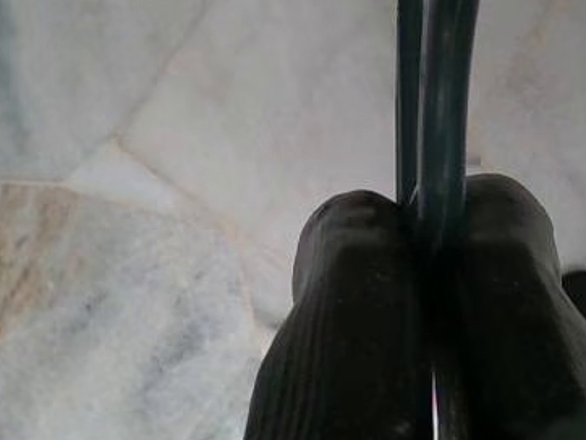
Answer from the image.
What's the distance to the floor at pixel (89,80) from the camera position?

It's roughly 78.3 centimeters from the lens.

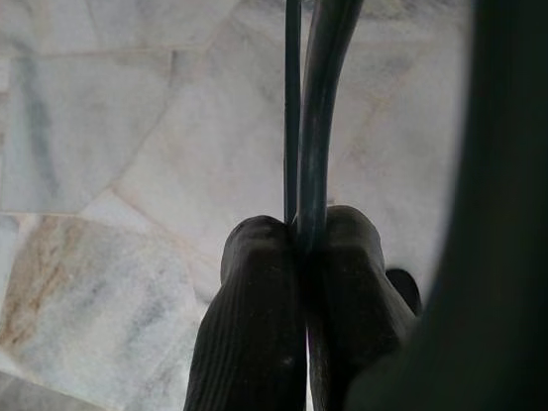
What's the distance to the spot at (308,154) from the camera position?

It's roughly 8.0 centimeters from the lens.

